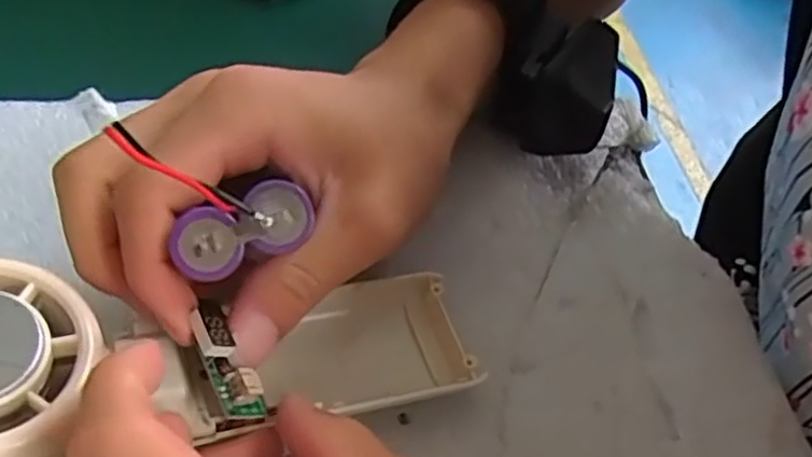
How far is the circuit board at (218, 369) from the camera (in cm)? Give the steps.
Opposite edges: (202, 299), (250, 423)
True span ≈ 3.4 cm
Span in pixels = √((250 − 202)² + (423 − 299)²) = 133 px
Focal length ≈ 760 px
Depth = focal length × true span ÷ span in pixels = 760 × 3.4 ÷ 133 = 19.4 cm
